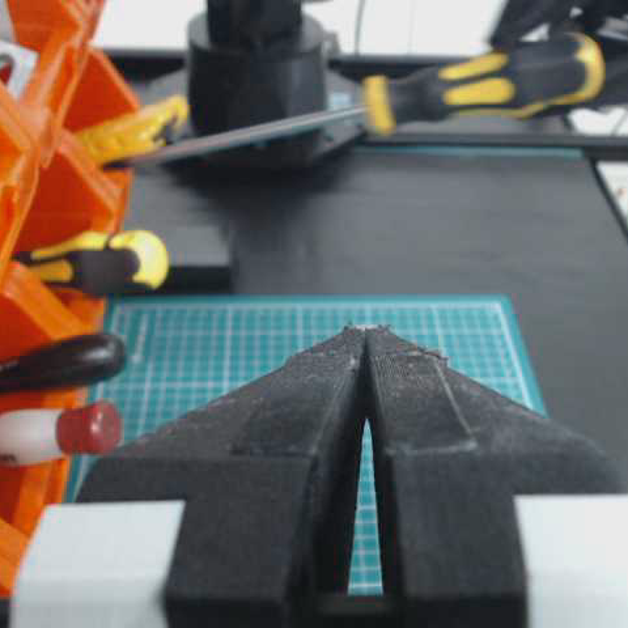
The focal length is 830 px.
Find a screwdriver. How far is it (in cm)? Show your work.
Pixel: (101, 264)
Endpoints: (91, 232), (93, 294)
Apparent size = sqrt((93 - 91)^2 + (294 - 232)^2) = 62 px
Real size: about 2.7 cm
Depth = focal length * real size / apparent size = 830 * 2.7 / 62 = 36.1 cm
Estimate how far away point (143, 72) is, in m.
0.844
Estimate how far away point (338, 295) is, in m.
0.606
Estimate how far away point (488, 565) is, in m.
0.064
